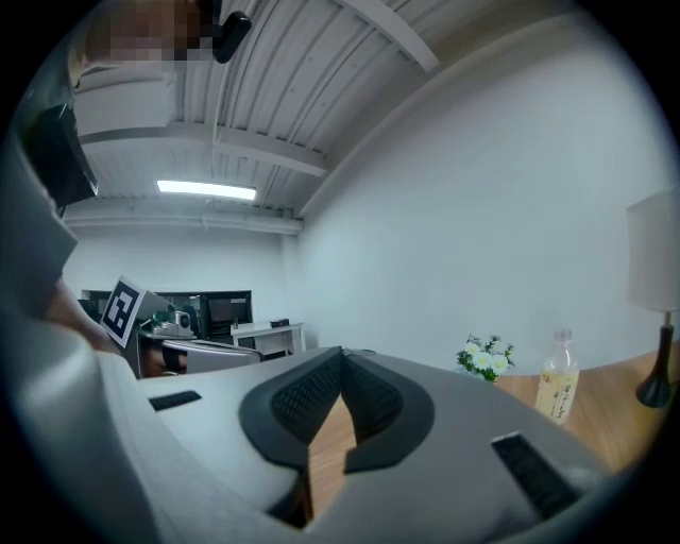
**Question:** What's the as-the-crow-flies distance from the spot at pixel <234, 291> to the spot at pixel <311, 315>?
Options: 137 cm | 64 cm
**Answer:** 137 cm

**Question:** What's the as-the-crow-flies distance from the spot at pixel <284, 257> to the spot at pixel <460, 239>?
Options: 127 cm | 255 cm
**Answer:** 255 cm

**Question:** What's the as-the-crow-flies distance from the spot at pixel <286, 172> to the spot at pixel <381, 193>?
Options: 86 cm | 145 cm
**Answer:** 145 cm

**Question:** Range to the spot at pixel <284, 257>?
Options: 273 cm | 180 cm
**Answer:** 273 cm

